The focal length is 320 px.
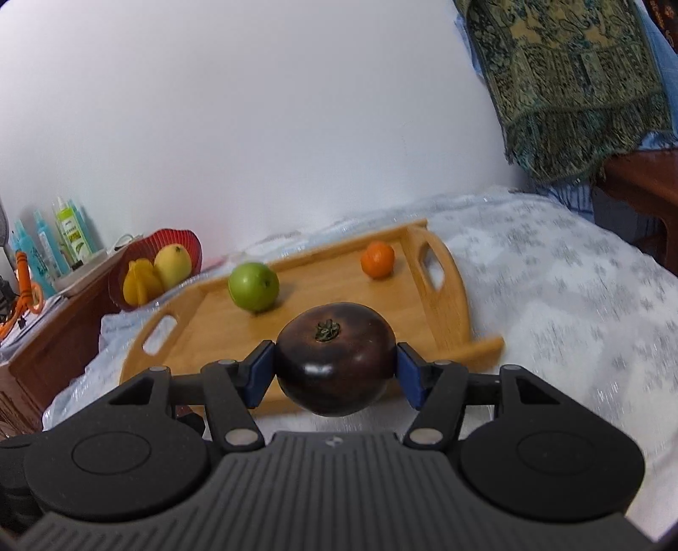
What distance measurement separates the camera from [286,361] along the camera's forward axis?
12.8 cm

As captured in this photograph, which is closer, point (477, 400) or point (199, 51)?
point (477, 400)

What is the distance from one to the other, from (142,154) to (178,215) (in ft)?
0.638

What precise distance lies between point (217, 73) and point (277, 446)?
2.507ft

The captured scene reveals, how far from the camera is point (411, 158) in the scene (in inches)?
26.20

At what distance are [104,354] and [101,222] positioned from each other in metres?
0.529

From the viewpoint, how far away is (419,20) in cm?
51.6

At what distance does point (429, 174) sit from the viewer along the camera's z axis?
0.678 m

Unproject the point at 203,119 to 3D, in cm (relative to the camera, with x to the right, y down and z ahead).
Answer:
(-31.1, -35.5, 63.3)

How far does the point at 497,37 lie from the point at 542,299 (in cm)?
60.6

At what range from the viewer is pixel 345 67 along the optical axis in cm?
58.0

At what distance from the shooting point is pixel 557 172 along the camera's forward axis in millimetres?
498

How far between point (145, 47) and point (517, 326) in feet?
3.047

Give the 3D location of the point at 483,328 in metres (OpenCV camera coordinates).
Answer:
(0.123, 0.048, 0.240)

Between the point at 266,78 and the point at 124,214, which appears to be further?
the point at 124,214

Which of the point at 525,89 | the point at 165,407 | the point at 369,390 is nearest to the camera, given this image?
the point at 165,407

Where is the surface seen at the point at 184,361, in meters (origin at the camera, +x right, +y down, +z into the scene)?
(-0.172, 0.103, 0.319)

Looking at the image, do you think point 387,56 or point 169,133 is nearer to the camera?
point 387,56

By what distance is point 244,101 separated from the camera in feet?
2.021

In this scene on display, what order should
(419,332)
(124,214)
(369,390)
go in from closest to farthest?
1. (369,390)
2. (419,332)
3. (124,214)

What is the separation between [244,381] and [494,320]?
221 mm

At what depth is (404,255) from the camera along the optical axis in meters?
0.376

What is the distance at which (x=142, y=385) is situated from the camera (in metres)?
0.076
